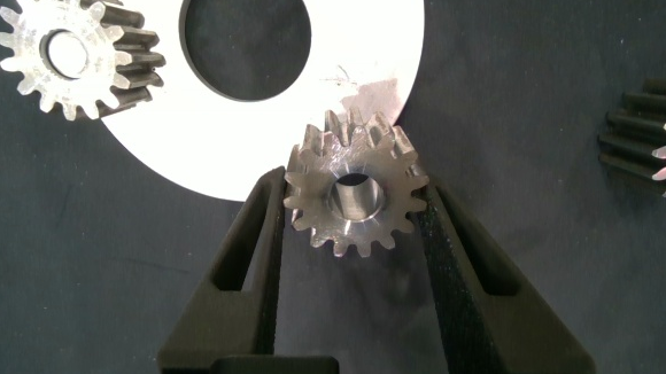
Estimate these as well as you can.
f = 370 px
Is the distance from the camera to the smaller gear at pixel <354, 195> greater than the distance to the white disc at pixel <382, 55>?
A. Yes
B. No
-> B
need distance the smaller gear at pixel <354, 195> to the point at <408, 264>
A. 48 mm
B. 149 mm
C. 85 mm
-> C
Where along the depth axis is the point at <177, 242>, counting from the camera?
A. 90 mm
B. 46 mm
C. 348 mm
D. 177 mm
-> D
